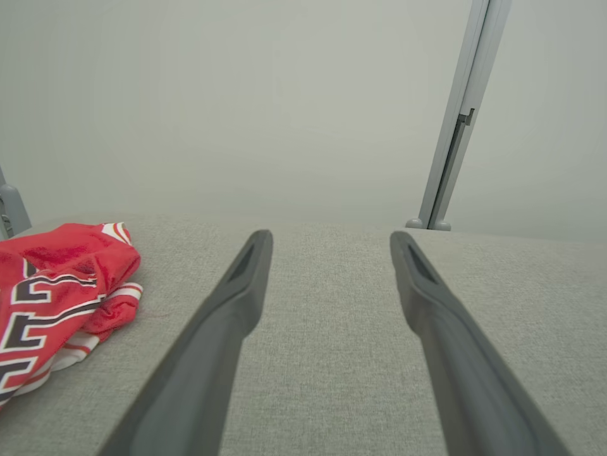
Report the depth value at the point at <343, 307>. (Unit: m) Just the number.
0.276
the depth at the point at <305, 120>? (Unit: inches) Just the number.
25.3
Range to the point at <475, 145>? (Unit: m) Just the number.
0.631
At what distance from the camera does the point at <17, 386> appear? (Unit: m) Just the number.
0.184
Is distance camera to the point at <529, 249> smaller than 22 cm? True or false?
False
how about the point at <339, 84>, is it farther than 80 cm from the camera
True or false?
False
